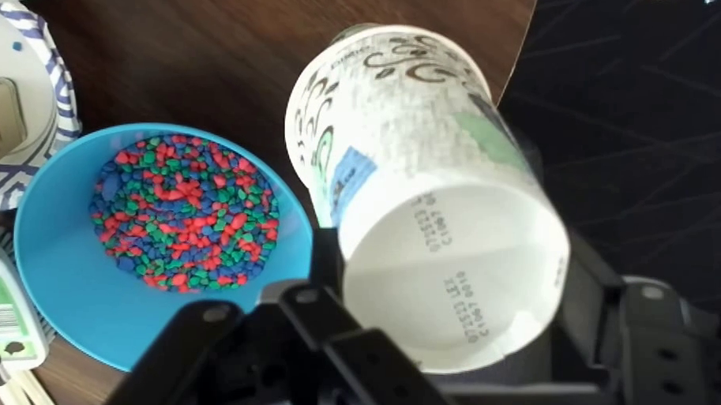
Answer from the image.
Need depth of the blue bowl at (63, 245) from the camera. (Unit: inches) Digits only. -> 14.1
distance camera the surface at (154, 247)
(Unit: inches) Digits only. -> 15.1
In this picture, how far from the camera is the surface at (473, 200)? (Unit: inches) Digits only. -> 5.7
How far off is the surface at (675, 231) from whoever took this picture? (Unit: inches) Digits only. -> 65.9
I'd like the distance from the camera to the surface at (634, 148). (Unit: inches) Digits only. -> 60.8
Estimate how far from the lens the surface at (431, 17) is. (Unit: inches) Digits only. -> 13.6
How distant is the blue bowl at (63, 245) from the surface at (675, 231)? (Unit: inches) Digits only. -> 66.9
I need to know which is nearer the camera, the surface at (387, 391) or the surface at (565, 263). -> surface at (387, 391)
